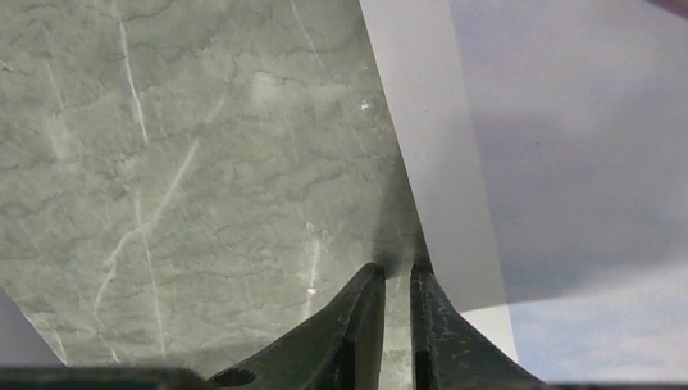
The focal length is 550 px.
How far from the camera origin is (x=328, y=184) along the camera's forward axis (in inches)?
5.56

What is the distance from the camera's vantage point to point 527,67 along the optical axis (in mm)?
105

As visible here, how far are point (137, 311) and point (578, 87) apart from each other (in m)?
0.163

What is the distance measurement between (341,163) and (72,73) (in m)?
0.070

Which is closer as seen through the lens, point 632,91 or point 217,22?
point 632,91

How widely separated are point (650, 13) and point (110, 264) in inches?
6.68

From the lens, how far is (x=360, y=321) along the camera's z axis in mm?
101

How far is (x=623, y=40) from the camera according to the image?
97mm

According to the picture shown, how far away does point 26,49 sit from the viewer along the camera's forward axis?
0.482 ft

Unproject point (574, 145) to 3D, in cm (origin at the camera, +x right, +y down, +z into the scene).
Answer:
(4.8, -1.0, 11.0)

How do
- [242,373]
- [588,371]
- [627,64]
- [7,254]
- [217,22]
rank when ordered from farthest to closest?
[7,254] → [588,371] → [217,22] → [627,64] → [242,373]

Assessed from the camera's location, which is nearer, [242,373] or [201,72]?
[242,373]

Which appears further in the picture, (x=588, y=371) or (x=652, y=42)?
(x=588, y=371)

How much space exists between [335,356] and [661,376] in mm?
106

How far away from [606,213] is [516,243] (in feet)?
0.072

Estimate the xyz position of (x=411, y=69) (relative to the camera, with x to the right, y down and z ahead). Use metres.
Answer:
(0.014, -0.026, 0.113)

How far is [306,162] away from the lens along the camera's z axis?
13.9cm

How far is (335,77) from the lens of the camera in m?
0.123

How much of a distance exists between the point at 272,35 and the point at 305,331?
0.209 feet

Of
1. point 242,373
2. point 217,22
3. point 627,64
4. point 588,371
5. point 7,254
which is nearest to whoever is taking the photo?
point 242,373

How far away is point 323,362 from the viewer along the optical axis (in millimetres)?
82

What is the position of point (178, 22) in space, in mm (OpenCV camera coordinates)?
(-36, -38, 128)

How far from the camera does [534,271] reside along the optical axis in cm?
13.2
